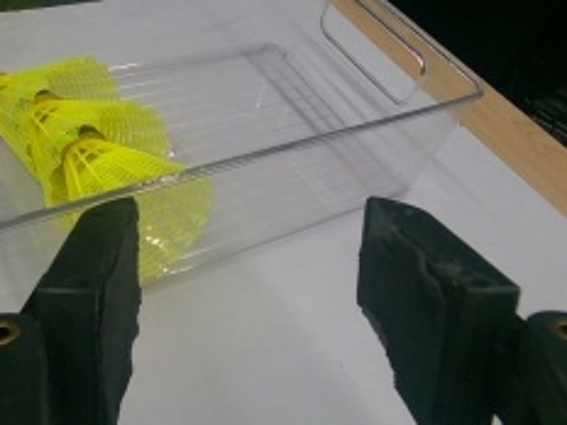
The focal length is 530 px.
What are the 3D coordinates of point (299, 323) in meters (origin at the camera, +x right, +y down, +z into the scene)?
(0.006, 0.052, 0.251)

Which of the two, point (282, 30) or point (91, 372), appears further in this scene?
point (282, 30)

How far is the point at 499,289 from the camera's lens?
0.07m

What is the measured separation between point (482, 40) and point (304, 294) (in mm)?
1367

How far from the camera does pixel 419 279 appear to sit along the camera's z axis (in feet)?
0.27

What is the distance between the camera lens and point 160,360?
0.716ft

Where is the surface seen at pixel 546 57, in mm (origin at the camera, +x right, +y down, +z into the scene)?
(805, -483, 1774)

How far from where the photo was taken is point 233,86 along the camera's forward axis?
0.35m

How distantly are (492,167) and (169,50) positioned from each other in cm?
22.6

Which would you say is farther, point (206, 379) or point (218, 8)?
point (218, 8)

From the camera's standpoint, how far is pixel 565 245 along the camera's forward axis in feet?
1.11

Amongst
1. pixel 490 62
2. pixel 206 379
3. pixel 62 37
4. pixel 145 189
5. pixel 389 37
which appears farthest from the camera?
pixel 490 62

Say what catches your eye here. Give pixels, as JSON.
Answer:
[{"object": "clear plastic bin", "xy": [402, 32]}]

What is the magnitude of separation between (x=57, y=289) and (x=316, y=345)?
192 mm

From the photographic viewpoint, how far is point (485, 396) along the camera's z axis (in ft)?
0.25

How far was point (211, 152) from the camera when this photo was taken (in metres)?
0.30

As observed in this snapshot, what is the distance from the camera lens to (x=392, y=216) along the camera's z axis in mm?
91

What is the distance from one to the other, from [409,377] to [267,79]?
0.30 metres
